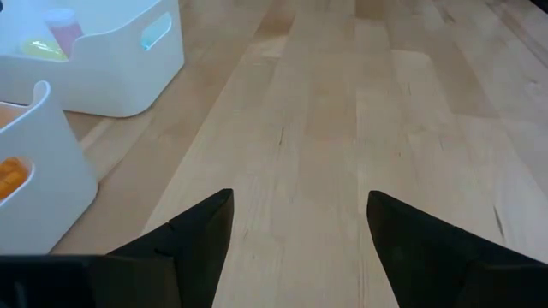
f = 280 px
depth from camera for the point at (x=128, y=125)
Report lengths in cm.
24.8 centimeters.

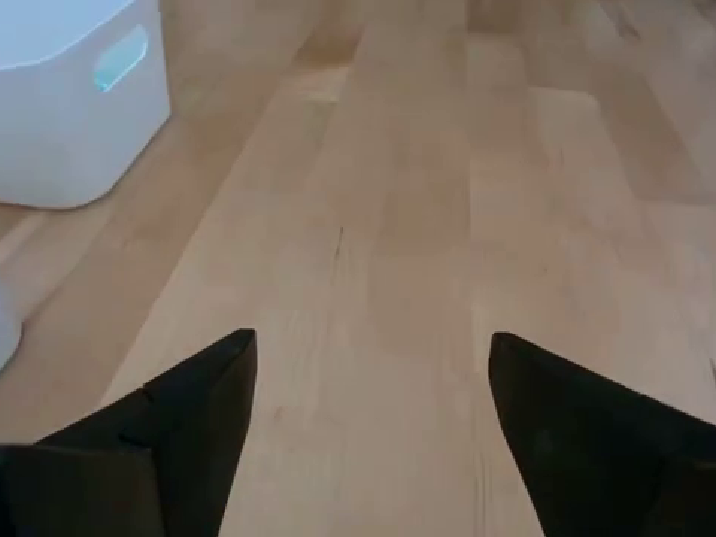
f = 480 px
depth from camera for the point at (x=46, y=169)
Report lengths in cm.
22.8 centimeters.

